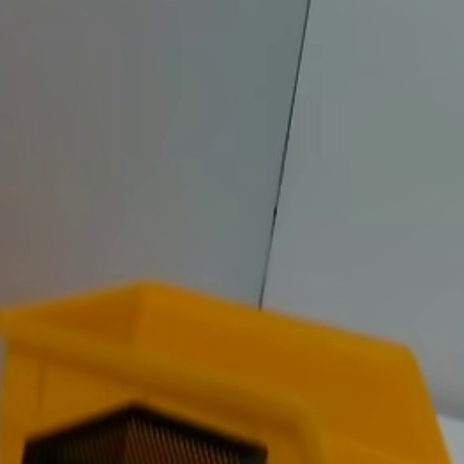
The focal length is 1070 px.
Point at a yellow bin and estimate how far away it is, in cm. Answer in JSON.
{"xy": [337, 403], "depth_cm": 61.3}
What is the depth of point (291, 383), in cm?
62.4
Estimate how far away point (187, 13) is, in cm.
77.8
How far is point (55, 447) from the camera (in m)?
0.426
